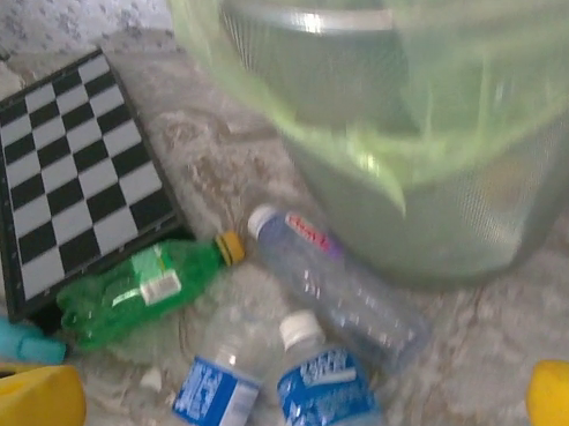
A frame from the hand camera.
Question: Camera-relative depth: does the checkered board located at column 83, row 196 move closer or farther to get to the blue Pocari Sweat label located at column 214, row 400?
A: closer B: farther
Answer: A

Question: to avoid bumping into the blue Pocari Sweat label, should the gripper go left or right?
A: right B: left
Answer: A

Question: Would the labelled green bottle be too far for the gripper if its fingertips can move just 20cm?
A: No B: Yes
Answer: B

Question: right or left: gripper position relative to the checkered board located at column 83, row 196 in the photo?
A: right B: left
Answer: A

